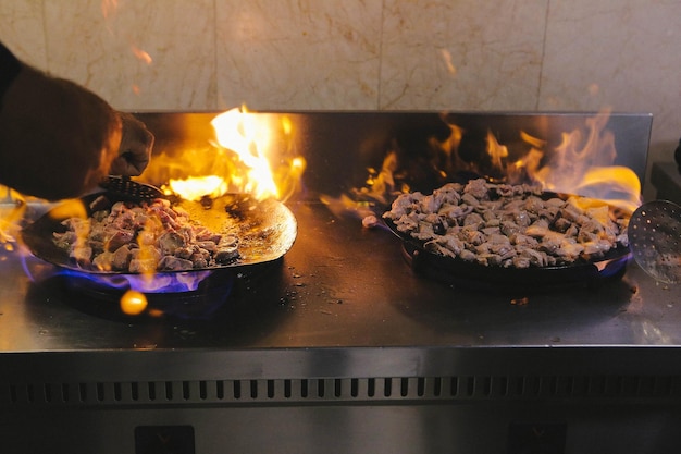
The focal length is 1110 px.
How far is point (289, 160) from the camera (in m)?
1.738
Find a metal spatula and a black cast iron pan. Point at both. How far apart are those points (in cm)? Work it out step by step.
Metal spatula: pixel (131, 188), depth ≈ 157.6 cm
Black cast iron pan: pixel (215, 215), depth ≈ 160.7 cm
Offset in the image plane ≈ 12.3 cm
Depth offset = 160.7 − 157.6 = 3.1 cm
Straight-line distance = √(offset in the image plane² + depth offset²) = √(12.3² + 3.1²) = 12.7 cm
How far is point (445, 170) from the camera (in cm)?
176.5
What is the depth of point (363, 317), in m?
1.349
